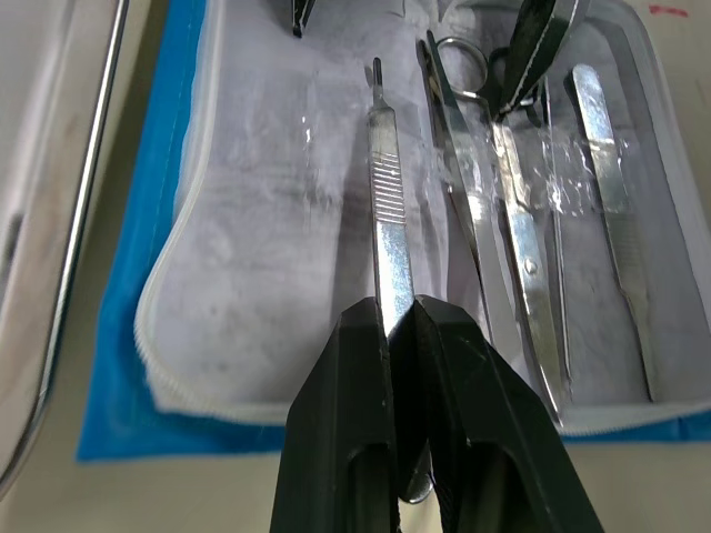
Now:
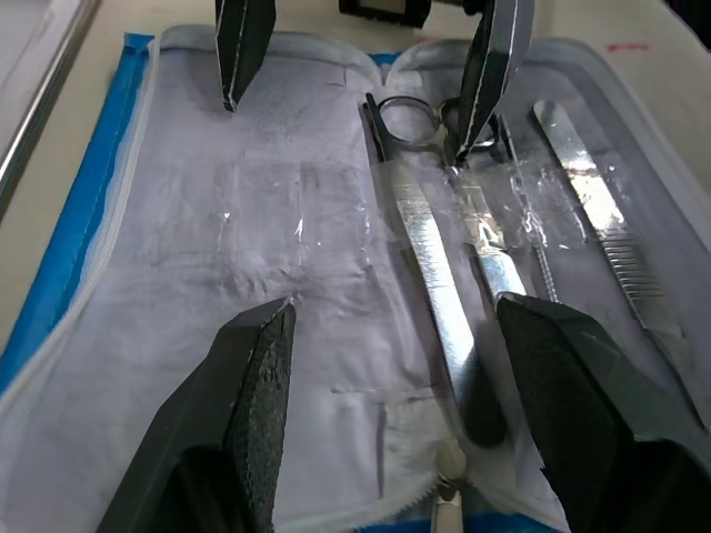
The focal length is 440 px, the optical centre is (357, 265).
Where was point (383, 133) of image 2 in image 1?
[442, 77]
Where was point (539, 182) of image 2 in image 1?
[565, 151]
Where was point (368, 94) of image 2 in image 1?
[428, 32]
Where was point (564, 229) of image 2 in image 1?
[578, 197]
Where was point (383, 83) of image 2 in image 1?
[440, 20]
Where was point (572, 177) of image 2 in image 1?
[593, 149]
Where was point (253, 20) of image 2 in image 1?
out of view
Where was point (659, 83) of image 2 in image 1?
[684, 58]
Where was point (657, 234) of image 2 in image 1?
[648, 212]
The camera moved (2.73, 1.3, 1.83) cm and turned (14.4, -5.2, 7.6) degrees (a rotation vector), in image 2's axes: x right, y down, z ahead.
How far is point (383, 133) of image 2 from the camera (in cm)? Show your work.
In image 1: (442, 77)
Lens distortion: small
With the camera's turn undone = (442, 77) rotated by (-14.4, 5.2, -7.6) degrees = (459, 184)
Shift in x = 459 - 383 = 76 px
Pixels from centre = 459 - 357 = 102 px
Depth = (focal length * move right - pixels from centre * move ahead) / shift = (440 * 2.73 - 102 * 1.83) / 76 = (1201.2 - 186.66) / 76 = 1014.54 / 76 = 13.3 cm
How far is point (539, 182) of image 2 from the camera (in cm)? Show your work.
In image 1: (565, 151)
Lens distortion: small
With the camera's turn undone = (565, 151) rotated by (-14.4, 5.2, -7.6) degrees = (596, 232)
Shift in x = 596 - 539 = 57 px
Pixels from centre = 596 - 357 = 239 px
Depth = (focal length * move right - pixels from centre * move ahead) / shift = (440 * 2.73 - 239 * 1.83) / 57 = (1201.2 - 437.37) / 57 = 763.83 / 57 = 13.4 cm
